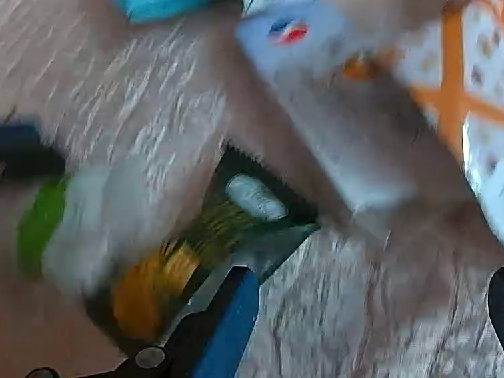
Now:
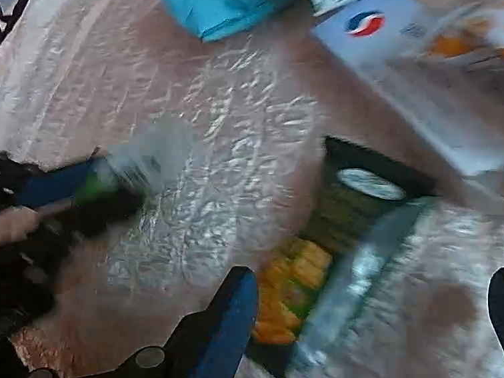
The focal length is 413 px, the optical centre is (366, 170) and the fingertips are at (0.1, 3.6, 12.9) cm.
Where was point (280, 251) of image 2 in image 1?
[157, 255]
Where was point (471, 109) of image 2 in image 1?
[373, 139]
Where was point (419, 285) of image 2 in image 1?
[292, 308]
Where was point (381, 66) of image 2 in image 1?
[294, 79]
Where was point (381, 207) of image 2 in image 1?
[262, 227]
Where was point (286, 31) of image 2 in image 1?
[215, 23]
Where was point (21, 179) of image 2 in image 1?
out of view
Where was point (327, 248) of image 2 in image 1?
[201, 255]
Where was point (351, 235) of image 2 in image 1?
[227, 246]
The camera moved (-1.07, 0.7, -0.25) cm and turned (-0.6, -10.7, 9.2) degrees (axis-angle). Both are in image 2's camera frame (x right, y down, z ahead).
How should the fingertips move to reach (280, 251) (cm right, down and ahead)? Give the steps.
In image 1: (157, 255)
Lens distortion: too large to triangulate
Depth ≈ 13.3 cm
Right of the camera ≈ -2.9 cm
Down from the camera ≈ 2.7 cm
Offset = (right, down, depth) − fingertips = (-2.9, 2.7, 13.3) − (0.1, 3.6, 12.9) = (-3.0, -0.9, 0.4) cm
Between the fingers? maybe
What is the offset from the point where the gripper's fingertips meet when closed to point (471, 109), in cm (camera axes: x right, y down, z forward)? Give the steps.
In image 1: (373, 139)
Lens distortion: too large to triangulate
Depth ≈ 13.7 cm
Right of the camera = (x − centre x) × depth ÷ focal length = (471 − 366) × 13.7 ÷ 413 = 3.5 cm
Down from the camera = (y − centre y) × depth ÷ focal length = (109 − 170) × 13.7 ÷ 413 = -2.0 cm
Offset = (right, down, depth) − fingertips = (3.5, -2.0, 13.7) − (0.1, 3.6, 12.9) = (3.4, -5.6, 0.8) cm
Between the fingers? no
